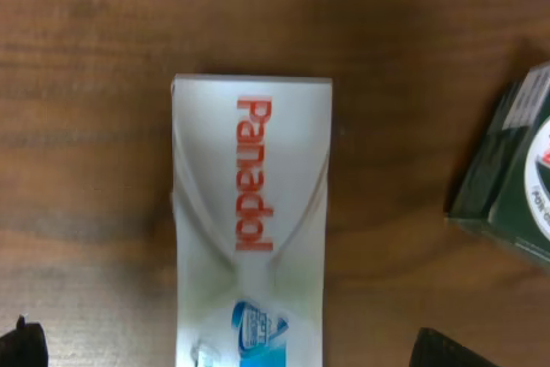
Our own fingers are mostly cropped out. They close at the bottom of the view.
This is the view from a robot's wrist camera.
**Question:** Does reaching the green Zam-Buk ointment box at (537, 188) mean moving the hand left or right?
**Answer:** Right

**Question:** Based on the wrist camera image, which vertical direction must the end effector shift to point directly at the white Panadol box at (250, 120)?
**Answer:** Up

**Question:** In the wrist camera image, does the gripper need to move up or down to point straight at the green Zam-Buk ointment box at (537, 188)?
**Answer:** Up

**Question:** Along the gripper's forward direction, how far do the fingertips have left to the green Zam-Buk ointment box at (537, 188) (centimeters)?
**Answer:** 5.6 cm

